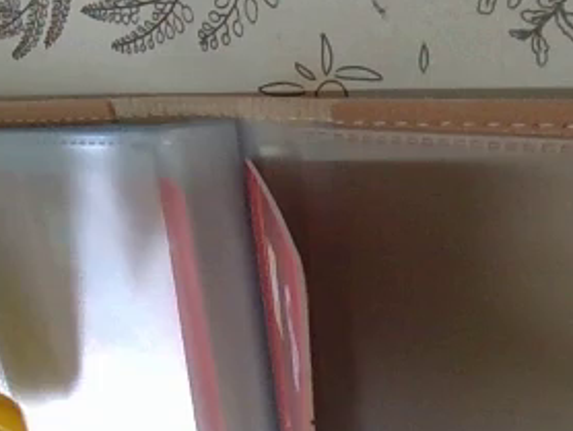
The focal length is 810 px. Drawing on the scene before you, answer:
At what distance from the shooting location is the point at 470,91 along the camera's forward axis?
10.1 cm

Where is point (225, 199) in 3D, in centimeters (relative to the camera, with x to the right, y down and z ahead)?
(-0.9, -0.2, 11.9)

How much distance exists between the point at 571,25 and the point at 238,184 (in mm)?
51

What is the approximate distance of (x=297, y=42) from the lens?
4.46 inches

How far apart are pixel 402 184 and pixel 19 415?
0.290ft

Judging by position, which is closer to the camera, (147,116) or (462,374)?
(462,374)

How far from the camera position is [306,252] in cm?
11.8

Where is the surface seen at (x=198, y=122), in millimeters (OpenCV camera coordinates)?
(-13, -13, 119)

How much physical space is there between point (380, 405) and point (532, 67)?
0.174ft

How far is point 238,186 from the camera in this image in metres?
0.121

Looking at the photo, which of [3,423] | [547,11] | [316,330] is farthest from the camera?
[3,423]

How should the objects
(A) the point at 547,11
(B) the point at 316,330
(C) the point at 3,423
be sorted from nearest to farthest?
(A) the point at 547,11 → (B) the point at 316,330 → (C) the point at 3,423

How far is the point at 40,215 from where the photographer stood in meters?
0.138

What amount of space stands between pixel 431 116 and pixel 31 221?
7.4 centimetres

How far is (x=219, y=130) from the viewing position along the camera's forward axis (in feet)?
0.386

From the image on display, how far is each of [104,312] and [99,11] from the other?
0.159 ft

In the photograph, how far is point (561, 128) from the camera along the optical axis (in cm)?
9.3

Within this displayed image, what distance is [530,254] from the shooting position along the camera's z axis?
98mm

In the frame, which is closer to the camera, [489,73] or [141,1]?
[489,73]

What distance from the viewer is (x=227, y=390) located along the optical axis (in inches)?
4.84

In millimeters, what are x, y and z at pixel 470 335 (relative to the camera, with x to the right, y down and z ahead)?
(25, 16, 105)

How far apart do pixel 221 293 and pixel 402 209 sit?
31 mm

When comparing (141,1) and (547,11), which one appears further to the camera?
(141,1)
